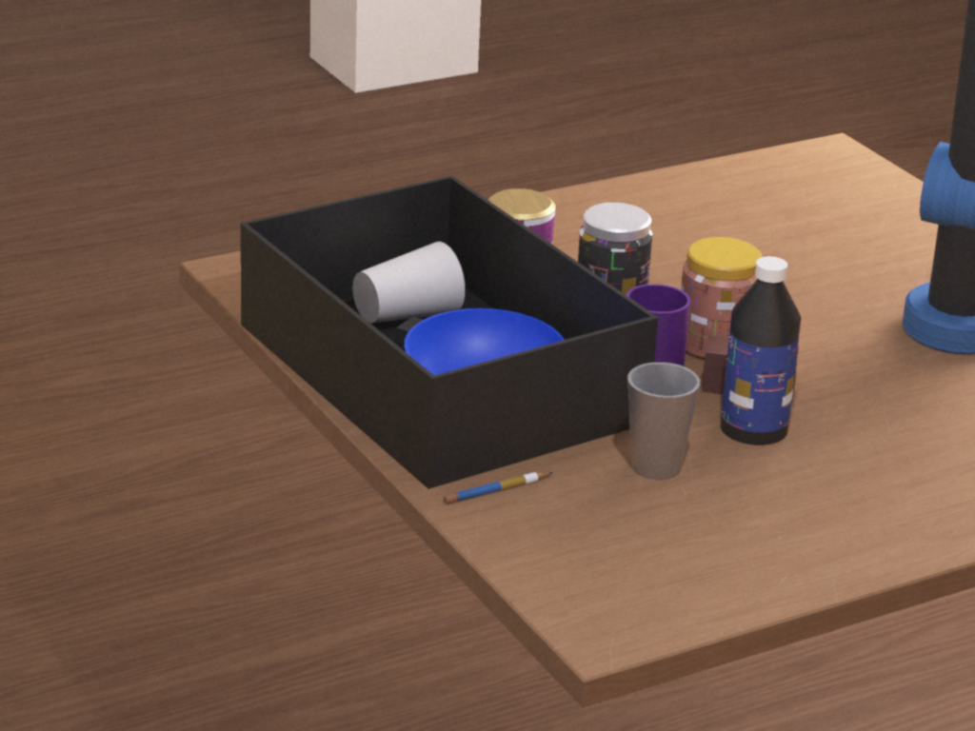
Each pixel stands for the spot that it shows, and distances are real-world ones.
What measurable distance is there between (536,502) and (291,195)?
2.51m

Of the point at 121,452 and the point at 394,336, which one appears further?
the point at 121,452

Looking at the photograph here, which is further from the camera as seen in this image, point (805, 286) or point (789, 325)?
point (805, 286)

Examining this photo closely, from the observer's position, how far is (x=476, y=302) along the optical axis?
2.67 metres

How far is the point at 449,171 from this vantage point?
4882mm

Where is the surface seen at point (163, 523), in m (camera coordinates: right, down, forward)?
(-0.489, 0.239, 3.700)

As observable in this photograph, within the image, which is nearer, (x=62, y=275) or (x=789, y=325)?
(x=789, y=325)

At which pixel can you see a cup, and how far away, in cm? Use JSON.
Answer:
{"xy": [410, 286], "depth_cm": 257.2}

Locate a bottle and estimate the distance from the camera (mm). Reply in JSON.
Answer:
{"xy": [761, 359], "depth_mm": 2383}

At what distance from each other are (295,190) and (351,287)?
2.14m

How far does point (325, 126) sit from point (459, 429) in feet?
9.22

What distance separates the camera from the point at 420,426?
231.4cm

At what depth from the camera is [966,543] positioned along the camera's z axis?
228.6cm

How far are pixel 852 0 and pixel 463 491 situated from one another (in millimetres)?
3790

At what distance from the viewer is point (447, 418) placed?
2.30 metres

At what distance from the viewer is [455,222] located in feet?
8.80

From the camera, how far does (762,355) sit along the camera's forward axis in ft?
7.81

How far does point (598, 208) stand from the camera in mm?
2576

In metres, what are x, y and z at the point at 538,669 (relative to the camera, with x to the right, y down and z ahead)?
(0.071, 0.423, 3.412)
